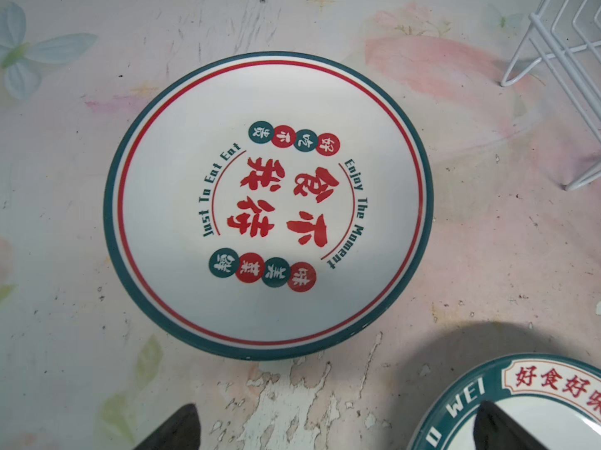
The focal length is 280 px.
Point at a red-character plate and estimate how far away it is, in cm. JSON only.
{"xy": [269, 190], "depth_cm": 19.5}
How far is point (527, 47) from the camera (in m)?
0.29
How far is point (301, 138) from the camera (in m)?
0.21
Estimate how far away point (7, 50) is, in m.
0.26
